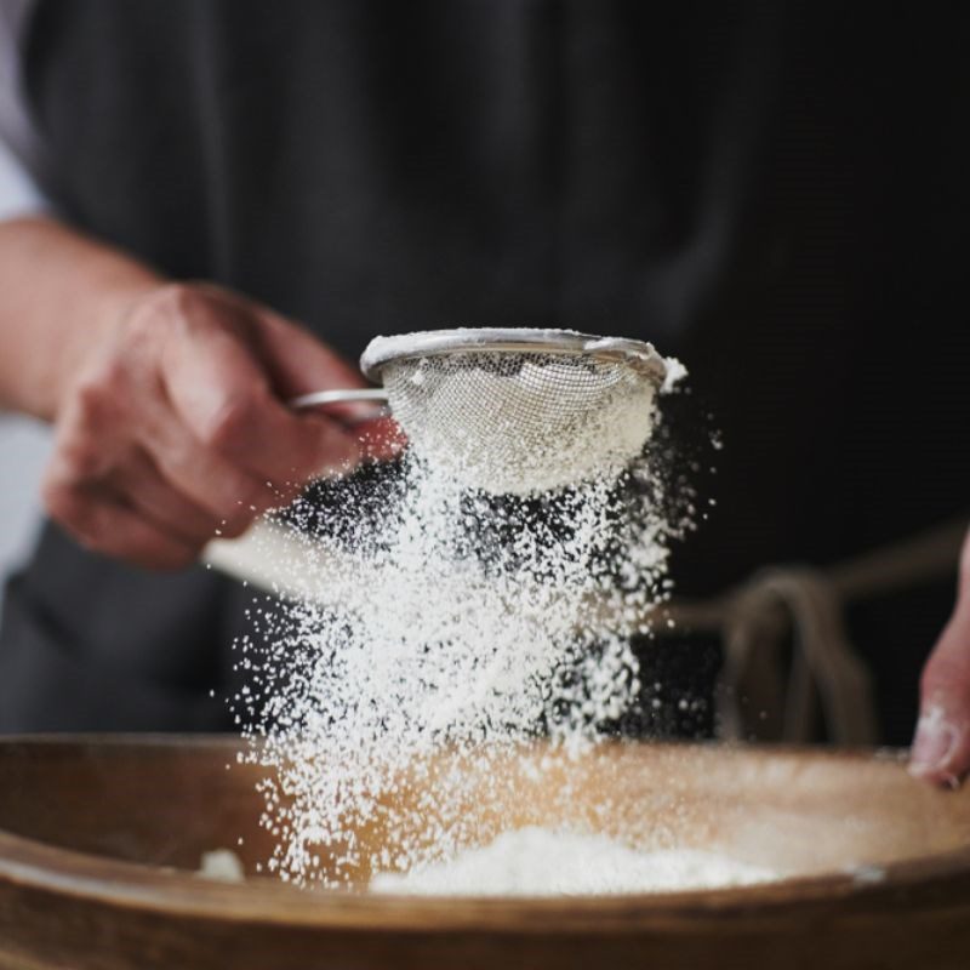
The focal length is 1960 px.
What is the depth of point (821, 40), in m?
0.838
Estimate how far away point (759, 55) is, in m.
0.829
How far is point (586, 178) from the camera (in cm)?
82.6
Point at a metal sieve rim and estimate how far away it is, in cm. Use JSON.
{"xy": [511, 344], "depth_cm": 59.1}
